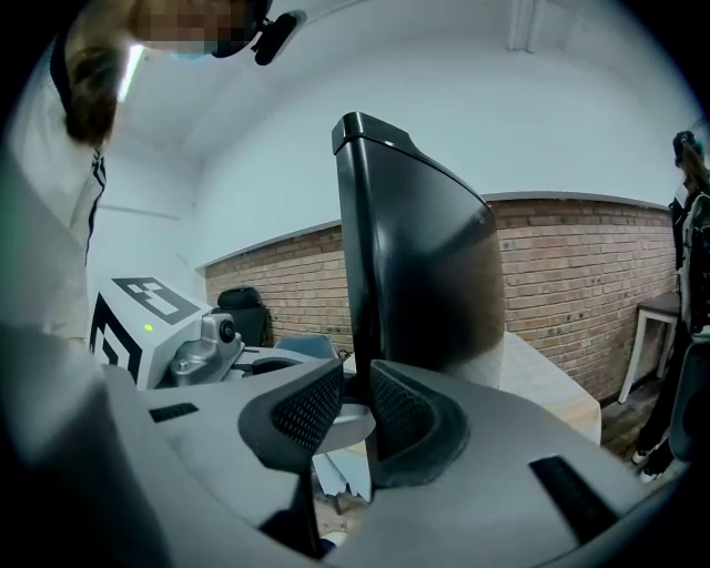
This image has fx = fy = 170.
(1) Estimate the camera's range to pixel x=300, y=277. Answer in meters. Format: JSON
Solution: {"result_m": 1.175}
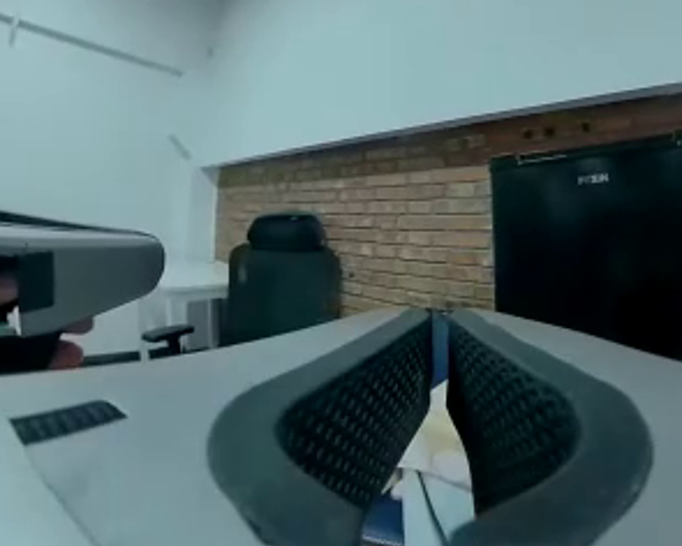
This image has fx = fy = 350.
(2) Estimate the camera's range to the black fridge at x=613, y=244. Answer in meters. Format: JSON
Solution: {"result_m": 0.484}
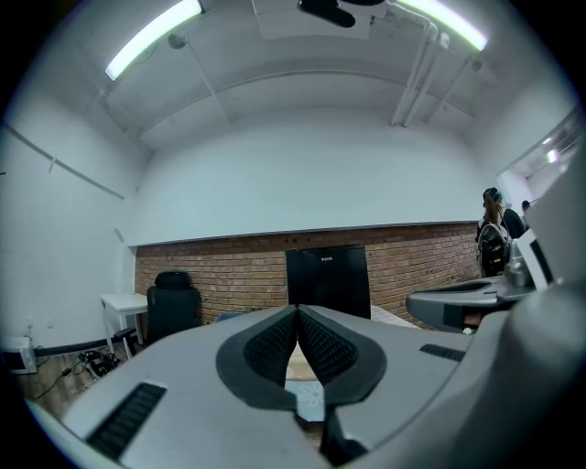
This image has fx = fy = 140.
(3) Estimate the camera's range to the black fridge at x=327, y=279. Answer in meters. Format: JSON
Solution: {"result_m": 0.669}
